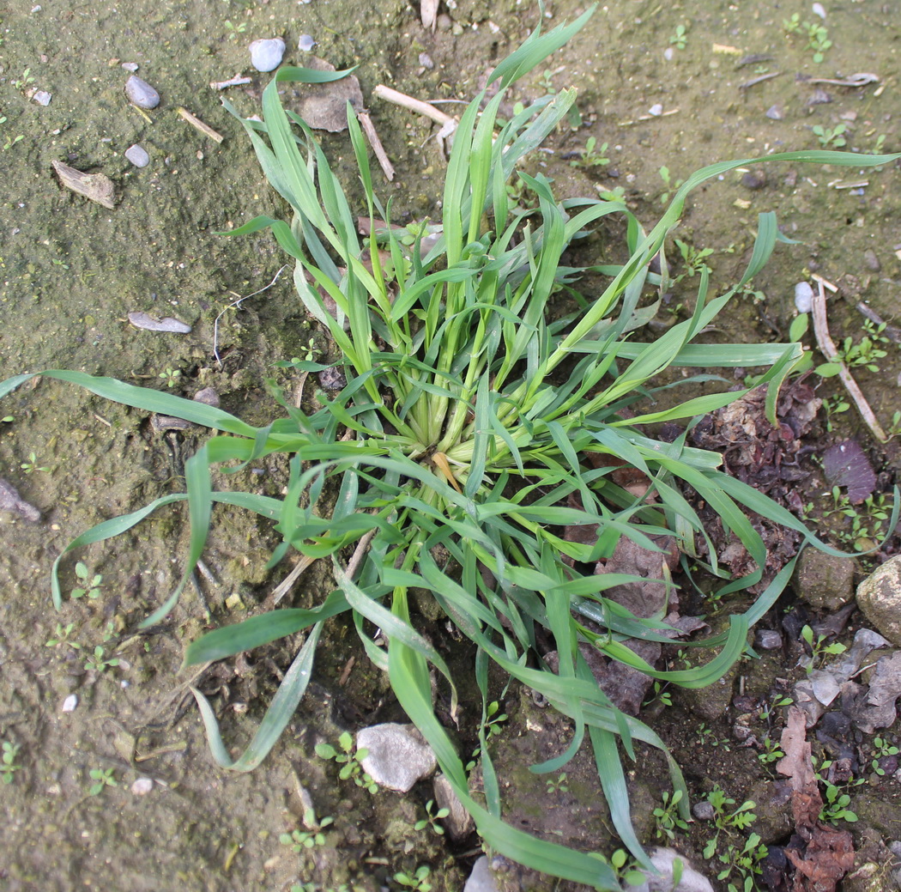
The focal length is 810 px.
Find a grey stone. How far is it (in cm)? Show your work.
Position in the image: (396, 755)
Opposite edges: (357, 734), (431, 773)
Apparent size = sqrt((431 - 357)^2 + (773 - 734)^2) = 84 px
Physical size: about 3.9 cm
Depth = focal length * physical size / apparent size = 810 * 3.9 / 84 = 37.6 cm
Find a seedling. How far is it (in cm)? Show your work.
Position in the image: (348, 761)
Opposite edges: (329, 743), (377, 791)
Apparent size = sqrt((377 - 329)^2 + (791 - 743)^2) = 68 px
Physical size: about 3.1 cm
Depth = focal length * physical size / apparent size = 810 * 3.1 / 68 = 36.9 cm
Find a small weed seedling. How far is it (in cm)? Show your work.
Position in the image: (727, 817)
Opposite edges: (707, 858), (734, 800)
Apparent size = sqrt((734 - 707)^2 + (858 - 800)^2) = 64 px
Physical size: about 3.0 cm
Depth = focal length * physical size / apparent size = 810 * 3.0 / 64 = 38.0 cm
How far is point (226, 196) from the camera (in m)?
0.46
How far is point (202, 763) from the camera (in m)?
0.35
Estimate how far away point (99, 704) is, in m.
0.36
